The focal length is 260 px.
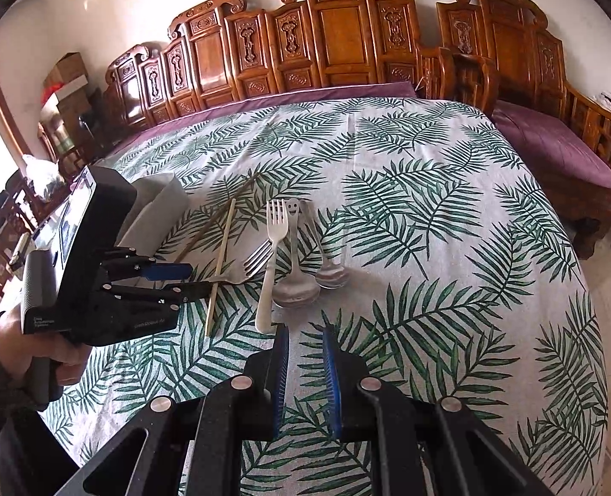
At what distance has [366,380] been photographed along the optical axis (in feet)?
0.251

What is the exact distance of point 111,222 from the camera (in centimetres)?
12.3

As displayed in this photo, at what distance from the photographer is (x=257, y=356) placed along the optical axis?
0.094 metres

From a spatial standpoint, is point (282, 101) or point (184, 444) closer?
point (184, 444)

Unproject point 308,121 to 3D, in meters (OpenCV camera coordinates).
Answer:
(0.005, -0.262, 0.498)

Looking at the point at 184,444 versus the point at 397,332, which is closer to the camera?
the point at 184,444

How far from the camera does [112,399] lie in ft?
0.597

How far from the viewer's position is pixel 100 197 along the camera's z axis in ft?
0.366

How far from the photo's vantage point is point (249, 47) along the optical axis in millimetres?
1026

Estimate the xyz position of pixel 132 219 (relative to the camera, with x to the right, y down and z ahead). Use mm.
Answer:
(-293, -54, 375)

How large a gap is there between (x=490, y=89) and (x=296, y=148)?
1.851 ft

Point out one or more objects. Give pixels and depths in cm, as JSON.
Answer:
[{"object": "palm-leaf cloth", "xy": [435, 237], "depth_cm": 24.5}]

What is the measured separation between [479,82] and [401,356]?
82.9 cm

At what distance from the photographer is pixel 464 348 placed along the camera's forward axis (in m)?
0.167

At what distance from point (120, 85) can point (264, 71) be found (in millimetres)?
1156

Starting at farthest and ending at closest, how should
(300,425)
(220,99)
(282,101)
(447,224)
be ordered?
(220,99)
(282,101)
(447,224)
(300,425)

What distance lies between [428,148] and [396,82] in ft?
2.907

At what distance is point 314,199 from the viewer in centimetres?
31.6
